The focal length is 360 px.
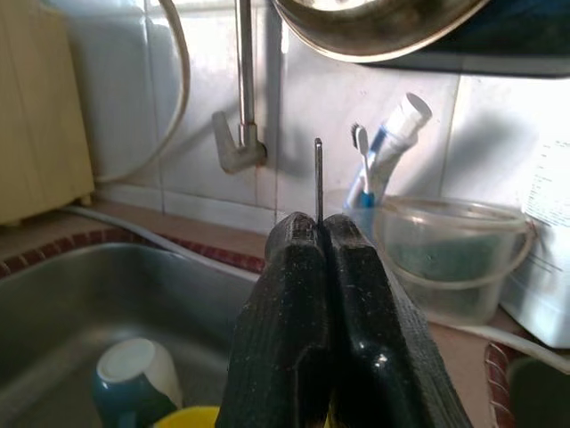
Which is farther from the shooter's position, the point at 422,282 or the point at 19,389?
the point at 19,389

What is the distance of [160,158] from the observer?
1.696 ft

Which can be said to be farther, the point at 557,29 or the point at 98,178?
the point at 98,178

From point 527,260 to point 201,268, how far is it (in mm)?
328

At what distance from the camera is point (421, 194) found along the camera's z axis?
38.5 centimetres

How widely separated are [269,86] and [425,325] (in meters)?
0.399

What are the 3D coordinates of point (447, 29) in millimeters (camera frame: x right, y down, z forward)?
(129, -147, 284)

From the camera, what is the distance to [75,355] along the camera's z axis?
450 mm

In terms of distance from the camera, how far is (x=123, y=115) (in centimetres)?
52.2

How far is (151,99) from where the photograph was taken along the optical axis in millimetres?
495

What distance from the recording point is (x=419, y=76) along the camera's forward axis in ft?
1.168

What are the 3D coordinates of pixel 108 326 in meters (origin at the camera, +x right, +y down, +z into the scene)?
(-0.239, 0.152, 0.474)

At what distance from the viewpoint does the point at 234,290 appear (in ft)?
1.336

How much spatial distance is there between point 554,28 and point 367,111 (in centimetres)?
16.6

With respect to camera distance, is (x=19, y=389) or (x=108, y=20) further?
(x=108, y=20)

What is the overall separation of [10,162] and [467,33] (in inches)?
20.24

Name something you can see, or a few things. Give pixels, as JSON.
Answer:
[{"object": "thin metal utensil", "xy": [318, 178]}]

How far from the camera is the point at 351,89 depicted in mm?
386
